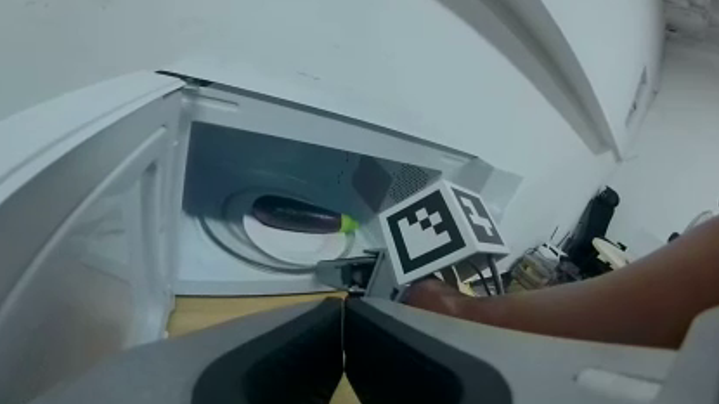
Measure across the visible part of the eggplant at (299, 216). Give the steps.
True span ≈ 16.6 cm
Edges: (254, 205), (353, 230)
Apparent span = √((353 − 254)² + (230 − 205)²) = 102 px
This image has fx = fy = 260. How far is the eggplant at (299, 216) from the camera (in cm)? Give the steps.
Distance = focal length × true span ÷ apparent span = 260 × 16.6 ÷ 102 = 42.3 cm
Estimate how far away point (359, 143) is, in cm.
24.3
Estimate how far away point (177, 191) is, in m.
0.195
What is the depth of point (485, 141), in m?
1.020
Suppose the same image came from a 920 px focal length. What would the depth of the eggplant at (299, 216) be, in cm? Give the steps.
Distance = focal length × true span ÷ apparent span = 920 × 16.6 ÷ 102 = 149.7 cm
